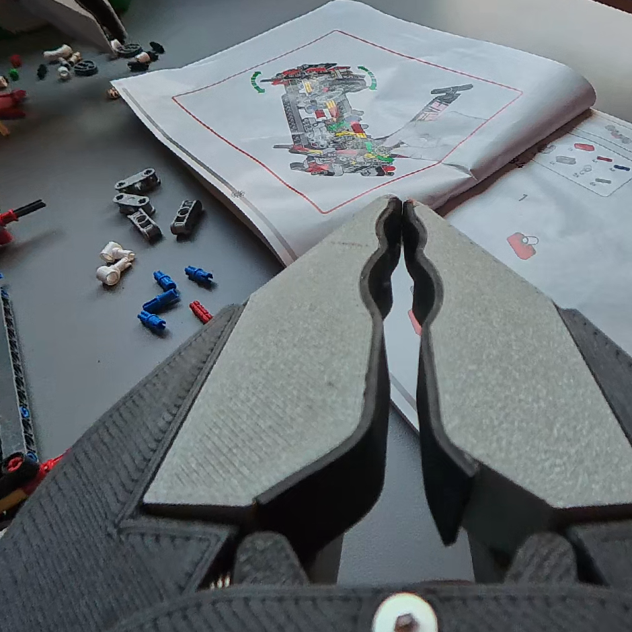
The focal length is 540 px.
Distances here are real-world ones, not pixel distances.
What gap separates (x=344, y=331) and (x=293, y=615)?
0.045 meters

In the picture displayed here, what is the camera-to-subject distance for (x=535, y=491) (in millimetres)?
65

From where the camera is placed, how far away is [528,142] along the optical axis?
25.4 centimetres

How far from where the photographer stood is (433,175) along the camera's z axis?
25.1cm

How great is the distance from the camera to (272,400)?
82mm

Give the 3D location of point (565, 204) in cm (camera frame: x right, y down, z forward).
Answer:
(11.5, -5.2, 23.0)

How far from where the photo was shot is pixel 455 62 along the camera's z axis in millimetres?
309

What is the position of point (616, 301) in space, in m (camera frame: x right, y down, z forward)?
(0.117, -0.006, 0.194)

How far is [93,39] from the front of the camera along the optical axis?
1.332 ft

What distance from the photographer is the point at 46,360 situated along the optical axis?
26.3 centimetres

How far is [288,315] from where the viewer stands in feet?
0.316

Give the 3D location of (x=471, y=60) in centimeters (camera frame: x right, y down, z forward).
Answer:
(9.5, -15.7, 30.4)

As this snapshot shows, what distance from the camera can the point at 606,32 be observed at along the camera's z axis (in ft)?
1.039
